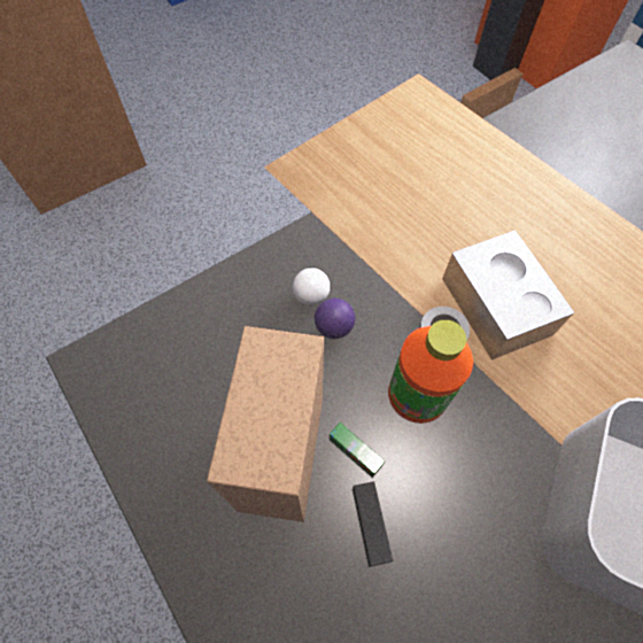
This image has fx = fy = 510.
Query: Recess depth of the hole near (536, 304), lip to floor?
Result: 0.004 m.
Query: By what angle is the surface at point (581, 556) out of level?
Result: 90°.
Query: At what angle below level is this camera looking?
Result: 62°.
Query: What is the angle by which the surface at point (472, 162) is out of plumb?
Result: 90°.
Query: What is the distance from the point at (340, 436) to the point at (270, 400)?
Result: 0.137 m.
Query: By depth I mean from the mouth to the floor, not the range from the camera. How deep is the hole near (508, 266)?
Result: 0.010 m.
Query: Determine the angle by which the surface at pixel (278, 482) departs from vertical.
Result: 90°.
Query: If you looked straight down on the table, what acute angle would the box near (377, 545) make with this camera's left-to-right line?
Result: 79°.
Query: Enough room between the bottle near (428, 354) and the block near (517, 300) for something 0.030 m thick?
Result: Yes.
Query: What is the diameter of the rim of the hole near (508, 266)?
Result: 0.039 m.
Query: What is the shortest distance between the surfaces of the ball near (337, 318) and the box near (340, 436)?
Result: 0.089 m.
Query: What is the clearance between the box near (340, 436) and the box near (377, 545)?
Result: 0.006 m.
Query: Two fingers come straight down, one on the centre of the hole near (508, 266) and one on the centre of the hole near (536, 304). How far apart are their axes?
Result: 0.049 m.
